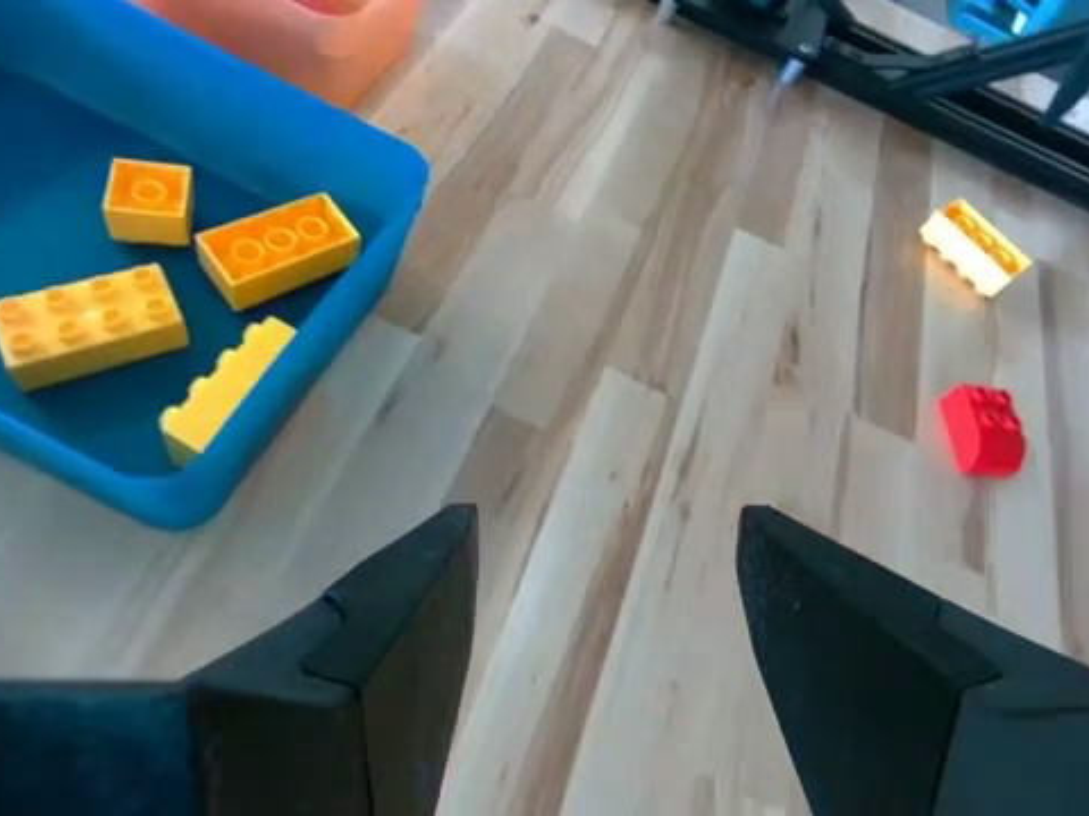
Based on the photo, the length of the red block at (981, 418) is estimated at 50 mm.
